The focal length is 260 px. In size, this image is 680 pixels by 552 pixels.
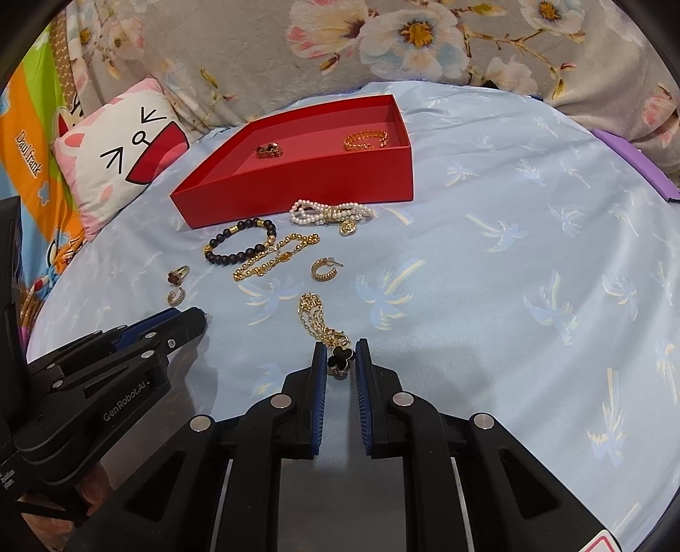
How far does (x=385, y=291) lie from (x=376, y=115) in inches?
13.05

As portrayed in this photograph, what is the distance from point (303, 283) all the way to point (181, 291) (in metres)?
0.113

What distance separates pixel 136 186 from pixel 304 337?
594 mm

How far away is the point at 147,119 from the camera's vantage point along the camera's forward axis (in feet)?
1.319

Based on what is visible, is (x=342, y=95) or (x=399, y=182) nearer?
(x=399, y=182)

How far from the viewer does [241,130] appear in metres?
0.345

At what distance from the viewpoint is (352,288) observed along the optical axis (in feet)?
0.533

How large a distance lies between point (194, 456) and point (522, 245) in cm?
21.4

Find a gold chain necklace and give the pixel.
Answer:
[317,316]

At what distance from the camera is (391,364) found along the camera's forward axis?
0.414ft

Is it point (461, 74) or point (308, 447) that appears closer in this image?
point (308, 447)

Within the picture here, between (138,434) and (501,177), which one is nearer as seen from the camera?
(138,434)

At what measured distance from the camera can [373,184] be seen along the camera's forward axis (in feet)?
0.661

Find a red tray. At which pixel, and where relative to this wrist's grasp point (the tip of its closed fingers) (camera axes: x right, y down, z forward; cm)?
[298,189], offset (-3.8, -11.8, 8.2)

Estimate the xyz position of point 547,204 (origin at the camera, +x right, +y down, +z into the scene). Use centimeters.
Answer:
(18.9, -7.5, 17.9)

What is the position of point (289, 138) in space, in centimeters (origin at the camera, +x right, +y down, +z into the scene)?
(-8.7, -24.7, 38.5)

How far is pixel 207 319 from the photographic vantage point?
0.555 feet

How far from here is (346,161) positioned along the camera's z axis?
18.8 centimetres

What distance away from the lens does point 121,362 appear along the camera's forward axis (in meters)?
0.080
